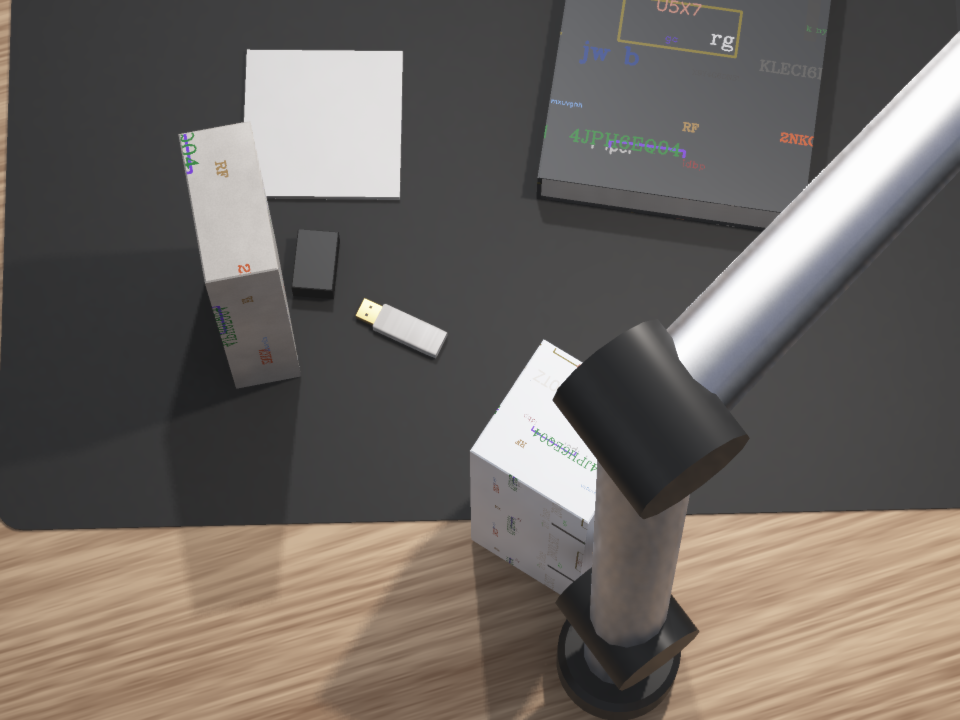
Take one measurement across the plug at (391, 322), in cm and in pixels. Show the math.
True size ≈ 5.3 cm
Endpoints: (360, 308), (441, 345)
Size in the image = √((441 − 360)² + (345 − 308)²) = 89 px
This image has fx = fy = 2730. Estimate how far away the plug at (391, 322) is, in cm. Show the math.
Depth = focal length × true size ÷ size in the image = 2730 × 5.3 ÷ 89 = 162.6 cm
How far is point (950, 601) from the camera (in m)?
1.553
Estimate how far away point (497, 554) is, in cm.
155.5
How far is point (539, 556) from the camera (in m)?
1.497
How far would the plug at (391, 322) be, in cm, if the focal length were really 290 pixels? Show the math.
Depth = focal length × true size ÷ size in the image = 290 × 5.3 ÷ 89 = 17.3 cm
